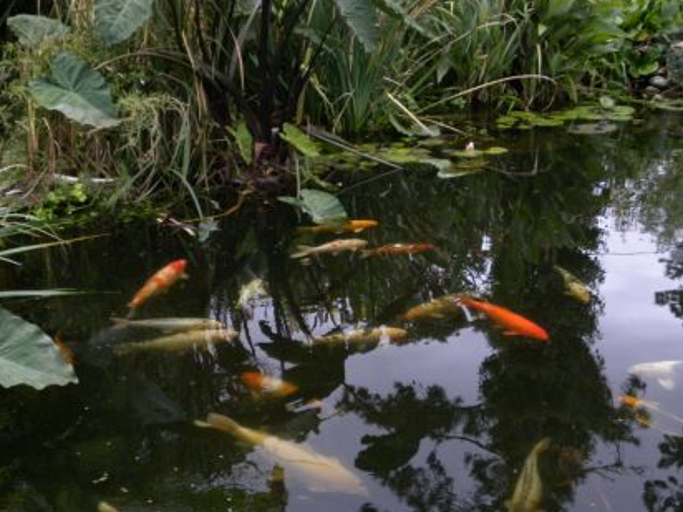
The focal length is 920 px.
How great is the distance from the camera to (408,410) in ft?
9.59

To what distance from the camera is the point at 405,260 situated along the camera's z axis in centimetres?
430

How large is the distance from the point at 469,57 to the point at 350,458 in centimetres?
539

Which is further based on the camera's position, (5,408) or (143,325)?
(143,325)

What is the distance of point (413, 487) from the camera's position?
249 cm

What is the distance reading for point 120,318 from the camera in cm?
355

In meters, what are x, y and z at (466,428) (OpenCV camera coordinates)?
(0.38, 0.52, 2.79)

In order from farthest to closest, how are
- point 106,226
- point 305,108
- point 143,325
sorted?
point 305,108 > point 106,226 > point 143,325

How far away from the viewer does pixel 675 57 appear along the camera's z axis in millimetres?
8995

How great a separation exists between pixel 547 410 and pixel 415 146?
3812 millimetres

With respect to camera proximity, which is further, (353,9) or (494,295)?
(353,9)

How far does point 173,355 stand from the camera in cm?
325

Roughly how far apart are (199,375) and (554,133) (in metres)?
4.77

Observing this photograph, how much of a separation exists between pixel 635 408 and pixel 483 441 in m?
0.54

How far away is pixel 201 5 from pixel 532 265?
247cm

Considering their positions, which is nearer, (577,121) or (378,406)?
(378,406)

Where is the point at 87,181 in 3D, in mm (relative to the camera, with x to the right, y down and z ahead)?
(-1385, -406, 4971)

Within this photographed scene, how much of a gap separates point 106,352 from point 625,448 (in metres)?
1.76

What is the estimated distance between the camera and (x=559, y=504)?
95.4 inches

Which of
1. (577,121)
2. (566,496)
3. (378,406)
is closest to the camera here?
(566,496)

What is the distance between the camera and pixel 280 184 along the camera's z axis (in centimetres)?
545

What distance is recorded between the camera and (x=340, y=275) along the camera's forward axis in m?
4.12

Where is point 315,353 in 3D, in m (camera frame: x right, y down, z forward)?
(-0.09, 0.35, 3.32)
